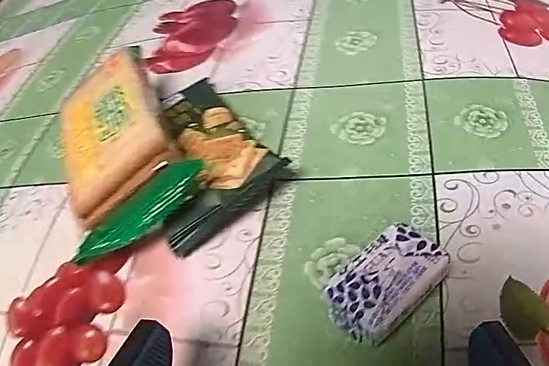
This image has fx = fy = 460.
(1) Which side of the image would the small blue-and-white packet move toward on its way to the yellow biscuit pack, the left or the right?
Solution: left
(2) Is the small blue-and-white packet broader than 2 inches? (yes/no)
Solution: no
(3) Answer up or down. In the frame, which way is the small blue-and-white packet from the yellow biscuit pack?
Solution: down
